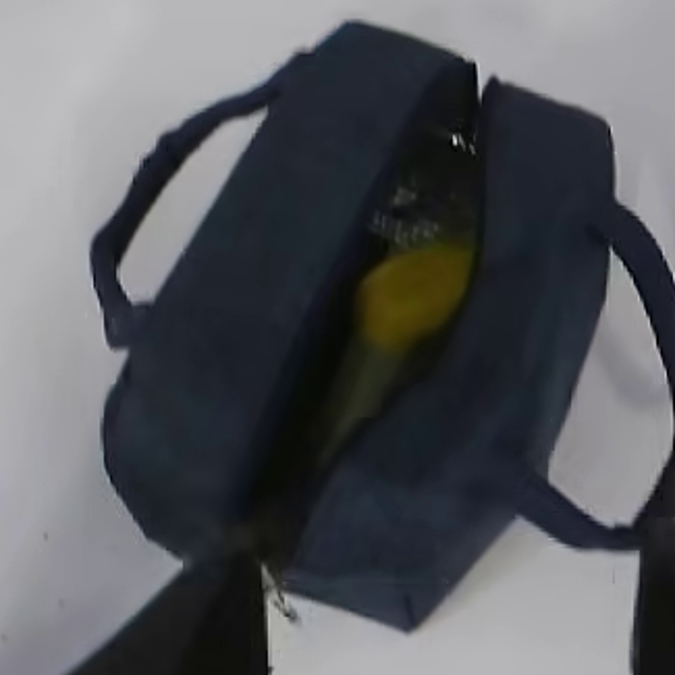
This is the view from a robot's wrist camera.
How much left-right adjustment before the fingers are lined up with the bag at (x=252, y=364)? Reply in plain English.
Best guess: 2.4 inches left.
